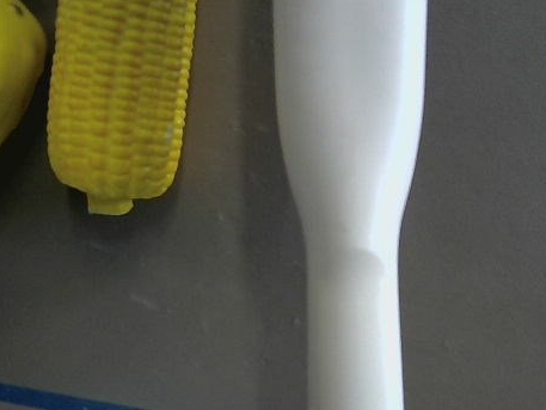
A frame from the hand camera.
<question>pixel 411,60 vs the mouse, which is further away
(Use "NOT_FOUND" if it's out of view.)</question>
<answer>NOT_FOUND</answer>
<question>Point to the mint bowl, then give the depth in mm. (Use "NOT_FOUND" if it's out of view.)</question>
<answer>NOT_FOUND</answer>
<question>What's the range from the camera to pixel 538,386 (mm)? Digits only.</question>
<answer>231</answer>
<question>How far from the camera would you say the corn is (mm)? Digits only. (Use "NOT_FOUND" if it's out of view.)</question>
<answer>211</answer>
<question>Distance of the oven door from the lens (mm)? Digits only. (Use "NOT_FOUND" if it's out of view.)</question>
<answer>NOT_FOUND</answer>
